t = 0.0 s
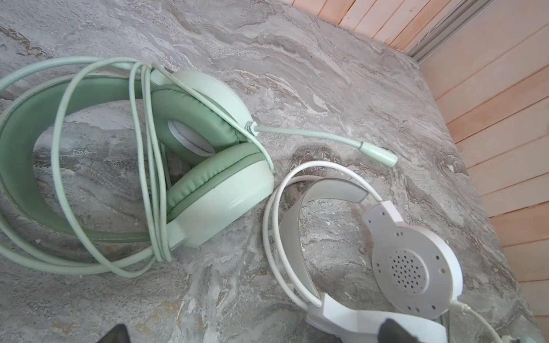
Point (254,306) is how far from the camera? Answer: around 0.249 m
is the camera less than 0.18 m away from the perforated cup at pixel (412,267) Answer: nope
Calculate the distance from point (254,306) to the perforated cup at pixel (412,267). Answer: around 0.188 m
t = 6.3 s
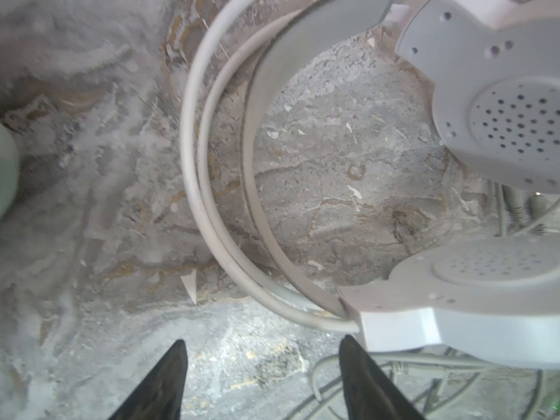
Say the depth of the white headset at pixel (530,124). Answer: around 0.134 m
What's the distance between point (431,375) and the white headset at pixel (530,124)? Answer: around 0.170 m
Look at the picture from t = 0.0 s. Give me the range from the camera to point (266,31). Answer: around 0.455 m
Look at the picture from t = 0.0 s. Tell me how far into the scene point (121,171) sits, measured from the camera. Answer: around 0.238 m
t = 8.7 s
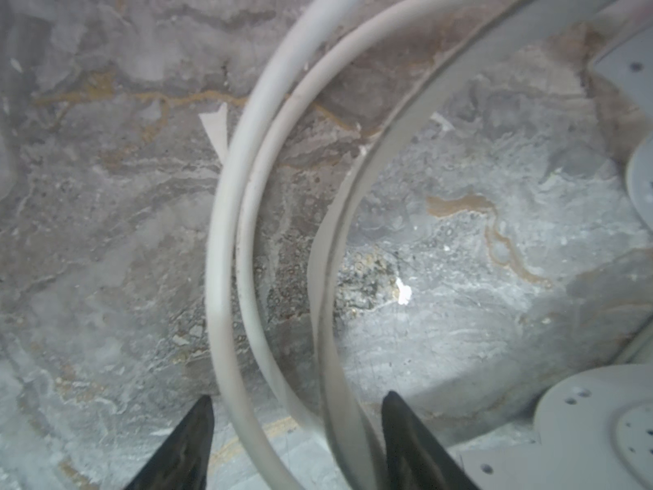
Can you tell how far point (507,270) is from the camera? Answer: around 0.130 m
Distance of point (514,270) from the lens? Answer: around 0.131 m
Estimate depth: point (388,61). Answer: around 0.104 m
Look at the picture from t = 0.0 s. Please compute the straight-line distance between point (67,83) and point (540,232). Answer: around 0.833 m
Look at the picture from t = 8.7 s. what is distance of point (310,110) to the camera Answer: around 0.100 m
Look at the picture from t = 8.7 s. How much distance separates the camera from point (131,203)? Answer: around 0.089 m
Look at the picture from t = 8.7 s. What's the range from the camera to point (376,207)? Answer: around 0.111 m
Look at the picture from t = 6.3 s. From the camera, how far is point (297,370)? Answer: around 0.160 m
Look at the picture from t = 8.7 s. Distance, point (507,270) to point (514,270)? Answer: around 0.004 m
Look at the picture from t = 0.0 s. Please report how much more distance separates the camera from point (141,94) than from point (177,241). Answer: around 0.032 m
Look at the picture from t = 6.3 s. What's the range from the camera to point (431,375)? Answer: around 0.187 m
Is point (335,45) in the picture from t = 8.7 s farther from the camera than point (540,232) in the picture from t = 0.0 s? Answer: nope
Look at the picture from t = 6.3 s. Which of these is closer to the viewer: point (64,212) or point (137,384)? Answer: point (137,384)
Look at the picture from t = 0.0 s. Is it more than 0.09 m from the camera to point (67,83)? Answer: yep
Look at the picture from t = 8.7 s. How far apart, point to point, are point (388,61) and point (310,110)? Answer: around 0.033 m
